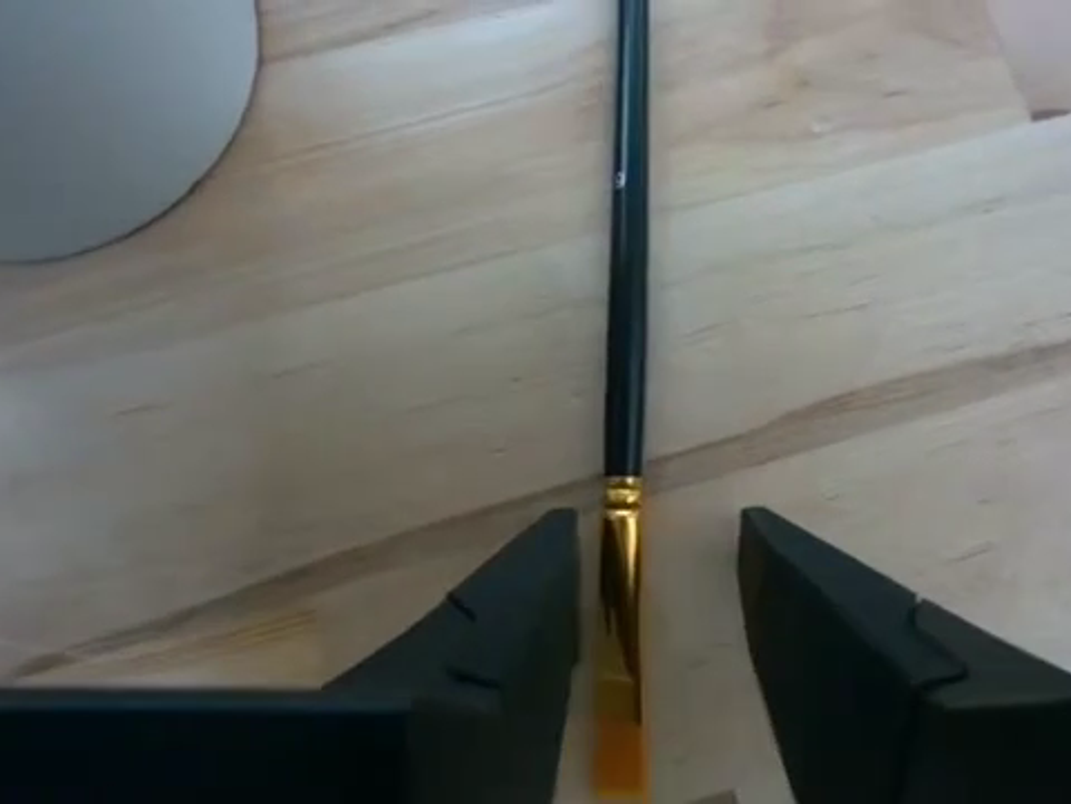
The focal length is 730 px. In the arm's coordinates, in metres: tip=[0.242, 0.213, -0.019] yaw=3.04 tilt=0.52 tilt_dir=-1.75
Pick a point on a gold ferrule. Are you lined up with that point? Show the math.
Gold ferrule: at (619, 548)
Where the gripper would land: (655, 535)
Error right in the image ~ -0.006 m
Error up in the image ~ -0.002 m
Image right, in the arm's axes = (cos(yaw), sin(yaw)) = (cos(3.04), sin(3.04)) = (-0.995, 0.101)
Image up, in the arm's axes = (-sin(yaw), cos(yaw)) = (-0.101, -0.995)
Move = error right * image right + error up * image up = -0.006 * (-0.995, 0.101) + (-0.002) * (-0.101, -0.995) = (0.006, 0.001) m
New position = tip + move = (0.242, 0.213) + (0.006, 0.001) = (0.248, 0.214) m
Length of the move = sqrt(0.006**2 + 0.001**2) = 0.006 m
Lined up (within 0.02 m)? 0.006 < 0.02, so yes
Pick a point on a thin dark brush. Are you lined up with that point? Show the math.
Thin dark brush: at (625, 266)
Where the gripper would land: (655, 535)
Error right in the image ~ -0.005 m
Error up in the image ~ 0.045 m
Image right, in the arm's axes = (cos(yaw), sin(yaw)) = (cos(3.04), sin(3.04)) = (-0.995, 0.101)
Image up, in the arm's axes = (-sin(yaw), cos(yaw)) = (-0.101, -0.995)
Move = error right * image right + error up * image up = -0.005 * (-0.995, 0.101) + 0.045 * (-0.101, -0.995) = (0.000, -0.045) m
New position = tip + move = (0.242, 0.213) + (0.000, -0.045) = (0.242, 0.168) m
Length of the move = sqrt(0.000**2 + (-0.045)**2) = 0.045 m
Lined up (within 0.02 m)? 0.045 >= 0.02, so no
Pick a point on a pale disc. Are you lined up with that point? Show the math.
Pale disc: at (56, 112)
Where the gripper would land: (655, 535)
Error right in the image ~ -0.104 m
Error up in the image ~ 0.074 m
Image right, in the arm's axes = (cos(yaw), sin(yaw)) = (cos(3.04), sin(3.04)) = (-0.995, 0.101)
Image up, in the arm's axes = (-sin(yaw), cos(yaw)) = (-0.101, -0.995)
Move = error right * image right + error up * image up = -0.104 * (-0.995, 0.101) + 0.074 * (-0.101, -0.995) = (0.096, -0.084) m
New position = tip + move = (0.242, 0.213) + (0.096, -0.084) = (0.338, 0.129) m
Length of the move = sqrt(0.096**2 + (-0.084)**2) = 0.128 m
Lined up (within 0.02 m)? 0.128 >= 0.02, so no
